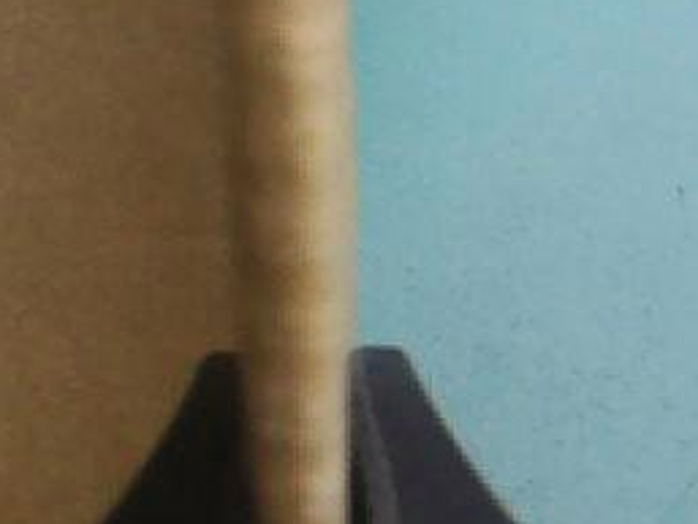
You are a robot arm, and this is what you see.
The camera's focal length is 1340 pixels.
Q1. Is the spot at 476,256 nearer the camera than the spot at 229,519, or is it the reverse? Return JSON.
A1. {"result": "spot at 229,519"}

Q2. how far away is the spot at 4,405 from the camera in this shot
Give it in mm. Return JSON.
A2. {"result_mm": 162}

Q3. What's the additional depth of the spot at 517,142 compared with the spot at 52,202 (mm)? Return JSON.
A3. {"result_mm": 298}

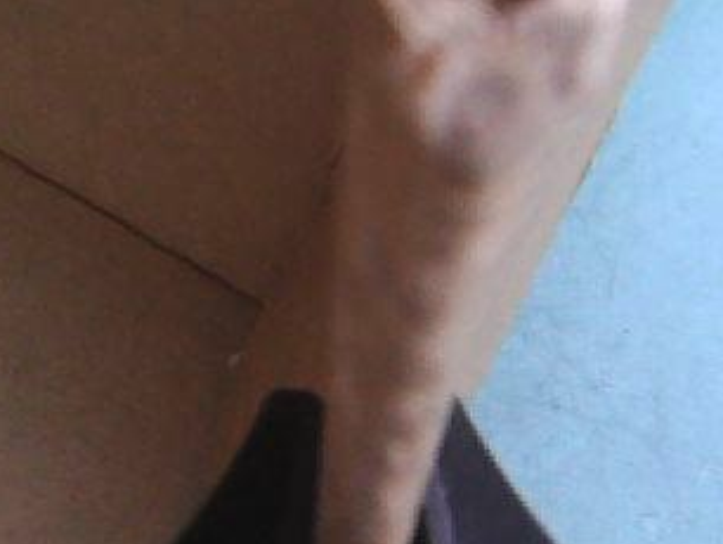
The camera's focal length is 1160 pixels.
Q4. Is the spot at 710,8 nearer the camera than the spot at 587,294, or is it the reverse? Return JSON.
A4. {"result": "spot at 587,294"}

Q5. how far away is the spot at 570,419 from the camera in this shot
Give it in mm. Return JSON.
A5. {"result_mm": 240}

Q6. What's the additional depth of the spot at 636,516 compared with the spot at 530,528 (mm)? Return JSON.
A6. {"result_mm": 140}

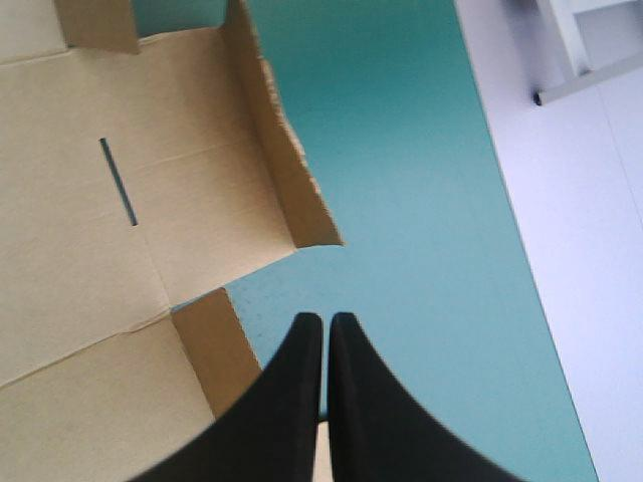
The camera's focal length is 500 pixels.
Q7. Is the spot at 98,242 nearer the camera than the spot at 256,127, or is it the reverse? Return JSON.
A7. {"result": "spot at 98,242"}

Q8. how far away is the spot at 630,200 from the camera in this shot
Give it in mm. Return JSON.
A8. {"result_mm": 1626}

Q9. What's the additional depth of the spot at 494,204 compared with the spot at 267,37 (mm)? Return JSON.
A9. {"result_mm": 101}

